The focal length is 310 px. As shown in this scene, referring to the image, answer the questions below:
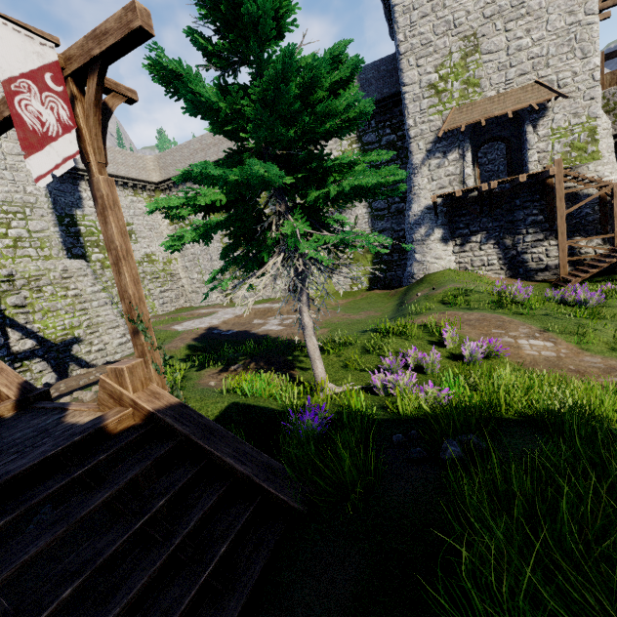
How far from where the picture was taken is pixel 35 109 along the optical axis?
4.20 metres

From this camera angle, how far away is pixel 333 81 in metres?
6.14

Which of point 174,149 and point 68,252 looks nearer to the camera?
point 68,252

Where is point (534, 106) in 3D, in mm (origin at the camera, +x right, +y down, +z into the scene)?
(12233, -10902, 16944)

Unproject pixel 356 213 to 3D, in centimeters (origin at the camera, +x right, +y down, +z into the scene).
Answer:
(396, -778, 2559)

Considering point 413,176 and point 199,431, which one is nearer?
point 199,431

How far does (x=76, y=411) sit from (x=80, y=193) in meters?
28.3

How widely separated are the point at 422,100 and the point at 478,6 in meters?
5.08

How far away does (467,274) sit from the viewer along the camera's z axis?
1924cm

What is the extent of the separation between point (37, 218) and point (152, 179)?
59.8ft

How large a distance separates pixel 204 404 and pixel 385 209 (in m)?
22.3

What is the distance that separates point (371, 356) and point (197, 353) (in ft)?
32.4

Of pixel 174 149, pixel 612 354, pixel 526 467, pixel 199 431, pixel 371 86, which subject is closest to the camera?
pixel 526 467

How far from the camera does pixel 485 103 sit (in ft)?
60.1

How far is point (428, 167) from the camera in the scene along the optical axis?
20329 millimetres

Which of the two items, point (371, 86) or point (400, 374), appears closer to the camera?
point (400, 374)

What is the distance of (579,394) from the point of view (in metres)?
4.73

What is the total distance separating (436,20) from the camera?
60.9ft

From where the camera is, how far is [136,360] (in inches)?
162

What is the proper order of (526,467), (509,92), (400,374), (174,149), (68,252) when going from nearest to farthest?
(526,467) < (400,374) < (509,92) < (68,252) < (174,149)

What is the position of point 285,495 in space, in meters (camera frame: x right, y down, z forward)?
(-0.25, 2.02, 3.37)

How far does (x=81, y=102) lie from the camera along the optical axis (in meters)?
5.17

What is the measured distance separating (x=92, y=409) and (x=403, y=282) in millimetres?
21560
